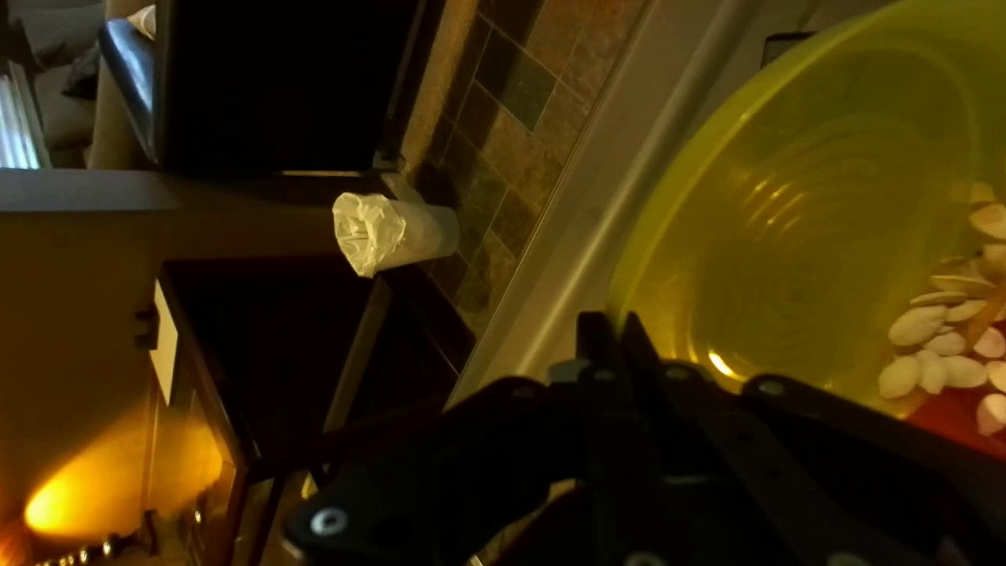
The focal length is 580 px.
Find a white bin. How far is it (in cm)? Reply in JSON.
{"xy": [392, 232], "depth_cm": 165.3}
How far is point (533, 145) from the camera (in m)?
1.593
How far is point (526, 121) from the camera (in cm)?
160.3
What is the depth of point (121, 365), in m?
1.509
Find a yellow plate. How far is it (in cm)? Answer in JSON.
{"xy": [785, 213], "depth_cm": 18.8}
